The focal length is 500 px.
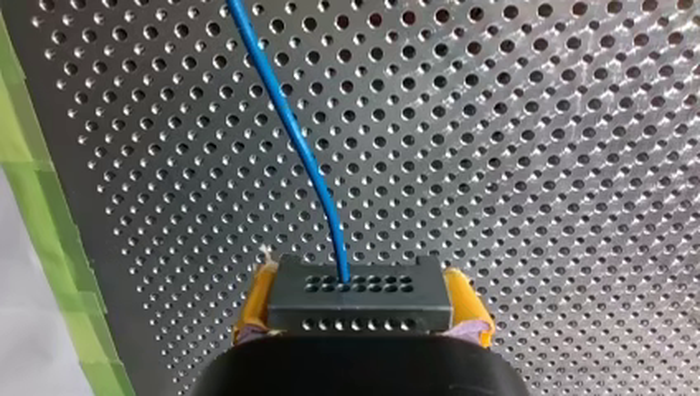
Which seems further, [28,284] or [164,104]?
[28,284]

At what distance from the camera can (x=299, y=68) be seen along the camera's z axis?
321mm

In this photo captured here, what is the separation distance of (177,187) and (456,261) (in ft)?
0.740

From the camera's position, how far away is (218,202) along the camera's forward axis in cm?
37.9

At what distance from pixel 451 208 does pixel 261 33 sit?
0.182 meters

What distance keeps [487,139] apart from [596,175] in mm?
85

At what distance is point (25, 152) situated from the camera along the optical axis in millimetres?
363

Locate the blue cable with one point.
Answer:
(293, 131)

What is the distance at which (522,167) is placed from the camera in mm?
354

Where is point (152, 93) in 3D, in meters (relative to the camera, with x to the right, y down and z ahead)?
(-0.133, -0.080, 0.334)

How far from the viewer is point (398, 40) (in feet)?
1.013

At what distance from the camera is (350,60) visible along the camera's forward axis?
0.317 m

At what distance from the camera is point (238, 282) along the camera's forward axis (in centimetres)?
42.3

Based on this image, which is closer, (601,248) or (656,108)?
(656,108)

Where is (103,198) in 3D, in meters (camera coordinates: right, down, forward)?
(-0.191, -0.010, 0.382)

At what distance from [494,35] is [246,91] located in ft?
0.529

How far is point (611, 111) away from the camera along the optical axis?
1.077 feet

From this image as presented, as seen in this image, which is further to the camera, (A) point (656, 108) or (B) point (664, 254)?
(B) point (664, 254)
